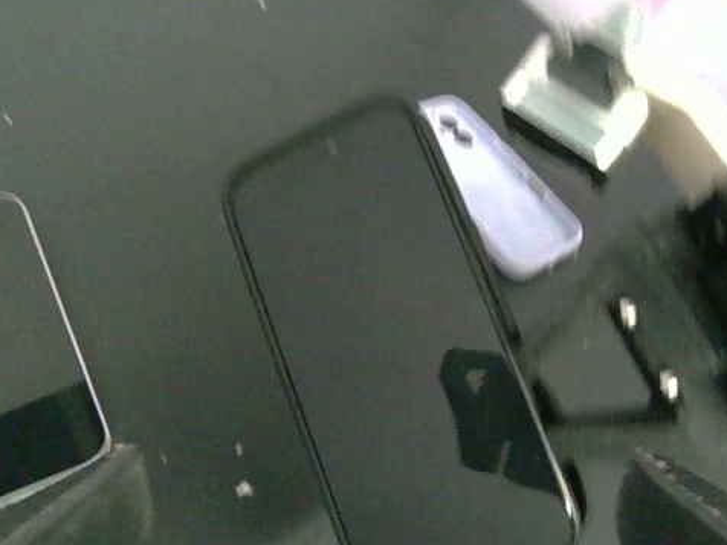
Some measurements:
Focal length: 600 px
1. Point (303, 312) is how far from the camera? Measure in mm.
Maybe 196mm.
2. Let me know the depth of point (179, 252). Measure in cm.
31.6cm.
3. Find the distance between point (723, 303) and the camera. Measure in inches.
It's roughly 5.6in from the lens.
